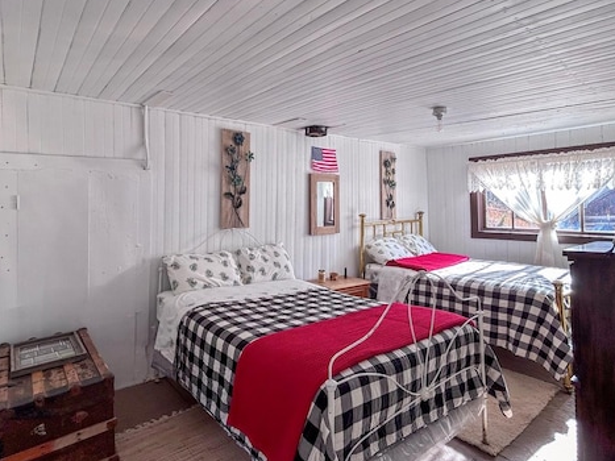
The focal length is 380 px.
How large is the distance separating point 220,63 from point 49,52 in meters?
0.95

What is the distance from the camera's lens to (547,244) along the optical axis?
15.6ft

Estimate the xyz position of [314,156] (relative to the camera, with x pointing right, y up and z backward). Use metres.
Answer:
(0.06, 0.88, -4.41)

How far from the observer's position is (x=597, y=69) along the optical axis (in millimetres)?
2577

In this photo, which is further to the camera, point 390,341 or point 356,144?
point 356,144

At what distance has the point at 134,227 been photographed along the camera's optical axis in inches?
121

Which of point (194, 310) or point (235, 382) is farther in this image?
point (194, 310)

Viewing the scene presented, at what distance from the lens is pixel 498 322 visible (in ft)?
11.3

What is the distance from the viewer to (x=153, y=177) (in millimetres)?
3173

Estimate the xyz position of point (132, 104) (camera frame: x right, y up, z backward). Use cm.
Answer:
(-148, 107, -304)

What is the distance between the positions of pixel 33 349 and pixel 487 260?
5165 millimetres

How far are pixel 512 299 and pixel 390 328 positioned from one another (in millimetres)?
1613

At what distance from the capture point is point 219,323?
7.95 feet

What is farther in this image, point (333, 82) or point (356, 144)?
point (356, 144)

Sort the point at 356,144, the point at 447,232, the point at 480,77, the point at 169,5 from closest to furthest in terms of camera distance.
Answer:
the point at 169,5 < the point at 480,77 < the point at 356,144 < the point at 447,232

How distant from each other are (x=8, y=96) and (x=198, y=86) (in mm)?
1337

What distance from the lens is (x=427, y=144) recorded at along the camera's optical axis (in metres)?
5.58

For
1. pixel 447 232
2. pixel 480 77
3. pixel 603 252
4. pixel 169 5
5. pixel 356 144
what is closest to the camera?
pixel 169 5

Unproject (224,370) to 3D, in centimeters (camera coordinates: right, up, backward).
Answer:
(-48, -79, -216)

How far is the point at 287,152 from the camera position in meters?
4.17

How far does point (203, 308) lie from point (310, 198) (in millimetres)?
2092

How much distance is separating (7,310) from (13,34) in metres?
1.81

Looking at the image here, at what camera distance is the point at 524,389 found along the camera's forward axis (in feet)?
10.7
